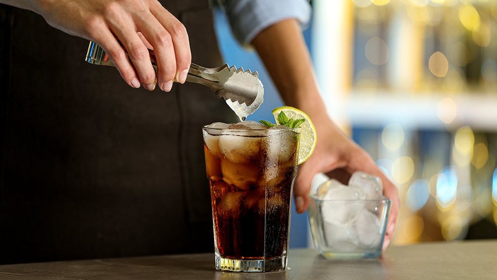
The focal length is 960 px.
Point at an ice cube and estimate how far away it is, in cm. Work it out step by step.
Position in the image: (339, 203)
Edge pixels: (325, 182), (353, 222)
Apparent size = sqrt((353 - 325)^2 + (222 - 182)^2) = 49 px
Actual size ≈ 4.9 cm
Depth = focal length * actual size / apparent size = 960 * 4.9 / 49 = 96.0 cm
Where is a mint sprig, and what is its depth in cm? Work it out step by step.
Position in the image: (284, 121)
Edge pixels: (258, 121), (305, 121)
Apparent size = 305 - 258 = 47 px
Actual size ≈ 4.3 cm
Depth = focal length * actual size / apparent size = 960 * 4.3 / 47 = 87.8 cm
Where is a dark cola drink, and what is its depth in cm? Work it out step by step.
Position in the image: (251, 193)
Edge pixels: (248, 121), (252, 271)
Apparent size = sqrt((252 - 248)^2 + (271 - 121)^2) = 150 px
Actual size ≈ 13.4 cm
Depth = focal length * actual size / apparent size = 960 * 13.4 / 150 = 85.8 cm
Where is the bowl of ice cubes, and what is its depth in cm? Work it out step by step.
Position in the image: (348, 216)
Edge pixels: (352, 175), (353, 258)
Apparent size = sqrt((353 - 352)^2 + (258 - 175)^2) = 83 px
Actual size ≈ 8.3 cm
Depth = focal length * actual size / apparent size = 960 * 8.3 / 83 = 96.0 cm
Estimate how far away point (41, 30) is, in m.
1.15
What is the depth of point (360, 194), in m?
0.97
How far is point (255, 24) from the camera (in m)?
1.21
